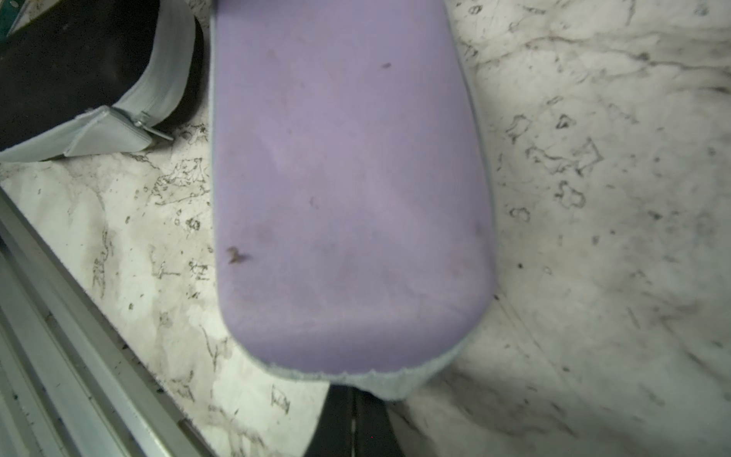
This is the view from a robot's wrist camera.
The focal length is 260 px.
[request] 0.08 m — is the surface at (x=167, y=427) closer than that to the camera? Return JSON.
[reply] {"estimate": false}
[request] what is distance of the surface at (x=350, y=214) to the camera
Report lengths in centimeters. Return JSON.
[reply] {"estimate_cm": 6.9}
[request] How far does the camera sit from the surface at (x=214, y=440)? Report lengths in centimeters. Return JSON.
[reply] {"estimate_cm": 11.1}
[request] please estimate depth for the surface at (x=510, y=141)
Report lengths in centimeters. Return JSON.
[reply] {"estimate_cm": 10.2}
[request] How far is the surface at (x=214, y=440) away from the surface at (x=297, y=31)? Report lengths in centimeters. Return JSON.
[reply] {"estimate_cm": 15.4}
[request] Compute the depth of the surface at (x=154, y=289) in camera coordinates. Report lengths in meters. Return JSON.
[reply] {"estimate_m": 0.137}
